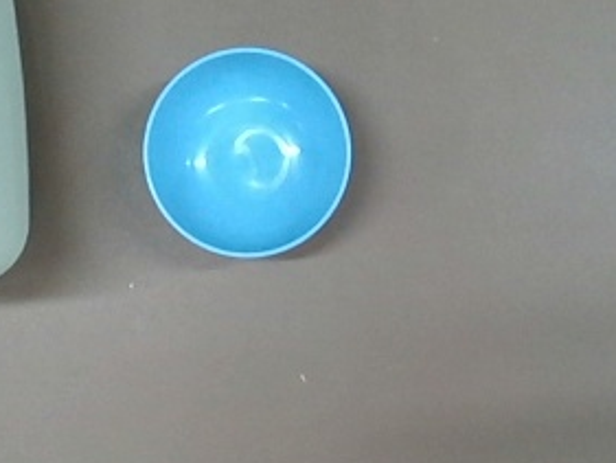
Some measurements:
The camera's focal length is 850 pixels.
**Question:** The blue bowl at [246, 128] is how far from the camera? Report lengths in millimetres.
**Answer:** The depth is 588 millimetres.

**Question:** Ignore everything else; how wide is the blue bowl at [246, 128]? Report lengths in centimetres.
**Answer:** I'd put it at 13.7 centimetres.

